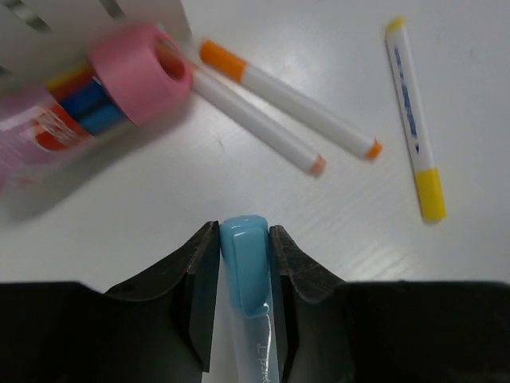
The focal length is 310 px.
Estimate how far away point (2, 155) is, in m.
0.14
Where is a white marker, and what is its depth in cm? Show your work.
Location: (427, 179)
Endpoints: (394, 20), (436, 220)
Apparent size = √((436 − 394)² + (220 − 20)²) = 204 px
Real size ≈ 12.3 cm
Distance from the camera = focal length × real size ÷ apparent size = 310 × 12.3 ÷ 204 = 18.7 cm
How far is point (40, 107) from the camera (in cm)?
14.6
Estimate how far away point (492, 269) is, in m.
0.19
